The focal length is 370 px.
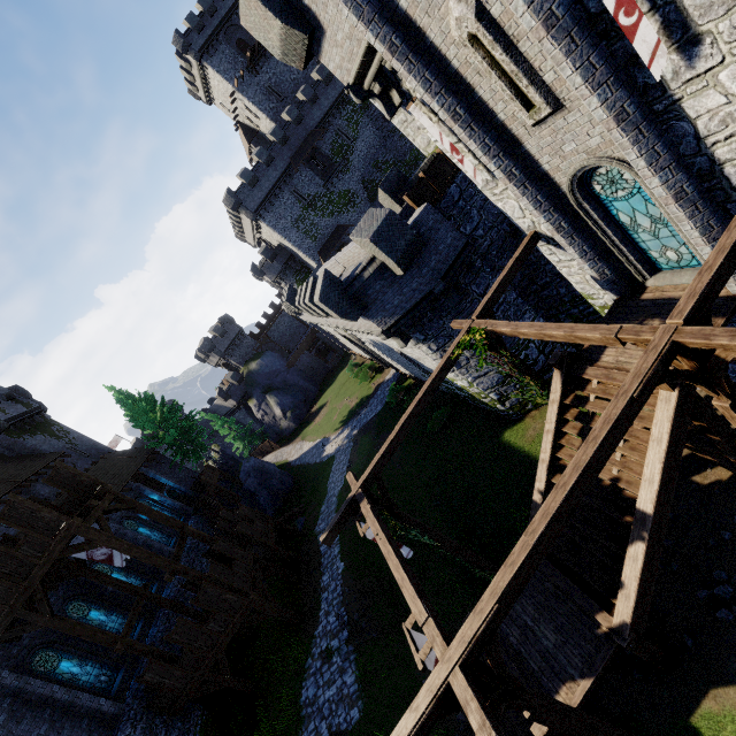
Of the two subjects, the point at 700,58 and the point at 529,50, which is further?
the point at 529,50

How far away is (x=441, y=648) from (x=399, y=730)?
1.25 metres

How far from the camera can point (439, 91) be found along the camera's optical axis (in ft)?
27.2

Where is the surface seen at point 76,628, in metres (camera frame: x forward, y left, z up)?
(14.94, 11.83, -10.57)

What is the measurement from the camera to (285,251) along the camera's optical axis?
49281mm

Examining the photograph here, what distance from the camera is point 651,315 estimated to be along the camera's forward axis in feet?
31.0

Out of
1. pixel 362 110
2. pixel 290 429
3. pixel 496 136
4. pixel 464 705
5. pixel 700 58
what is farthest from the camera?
pixel 290 429

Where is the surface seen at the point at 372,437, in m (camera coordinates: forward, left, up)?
(30.36, -0.33, -5.74)

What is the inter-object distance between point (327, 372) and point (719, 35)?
5298 cm

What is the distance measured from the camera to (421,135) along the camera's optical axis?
626 inches

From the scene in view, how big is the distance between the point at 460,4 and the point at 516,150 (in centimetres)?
324

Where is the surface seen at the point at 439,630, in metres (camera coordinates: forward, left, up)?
(6.01, -1.17, -4.29)

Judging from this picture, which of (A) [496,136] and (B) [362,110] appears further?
(B) [362,110]

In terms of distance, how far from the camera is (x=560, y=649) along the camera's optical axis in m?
9.24

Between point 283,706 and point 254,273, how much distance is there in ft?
151

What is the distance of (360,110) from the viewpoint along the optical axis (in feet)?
148

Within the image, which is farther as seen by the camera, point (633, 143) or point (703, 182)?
point (703, 182)

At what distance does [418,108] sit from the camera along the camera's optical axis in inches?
371

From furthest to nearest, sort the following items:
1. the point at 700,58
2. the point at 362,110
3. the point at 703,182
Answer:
the point at 362,110
the point at 703,182
the point at 700,58

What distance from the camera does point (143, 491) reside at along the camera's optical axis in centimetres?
3069

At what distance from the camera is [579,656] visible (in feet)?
29.0

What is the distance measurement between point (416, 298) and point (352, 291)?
2578 mm

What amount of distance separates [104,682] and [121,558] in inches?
212
